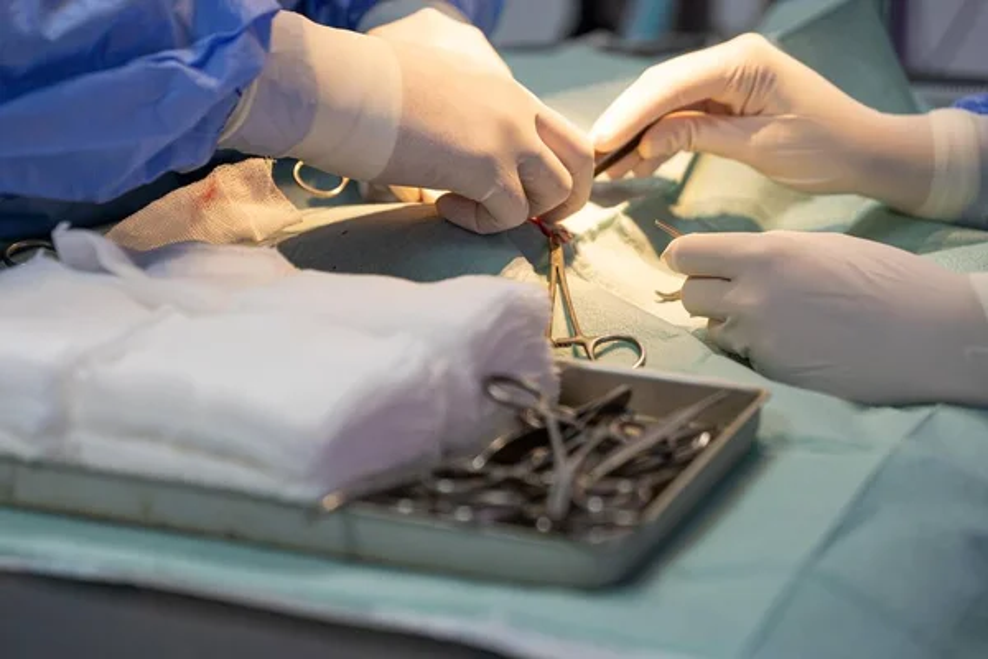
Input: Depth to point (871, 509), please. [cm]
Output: About 85cm
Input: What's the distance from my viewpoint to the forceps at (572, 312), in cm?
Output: About 105cm
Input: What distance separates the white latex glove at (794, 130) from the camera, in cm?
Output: About 125cm
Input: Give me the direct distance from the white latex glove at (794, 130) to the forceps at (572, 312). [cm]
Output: About 27cm
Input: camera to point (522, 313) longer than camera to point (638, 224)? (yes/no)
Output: No
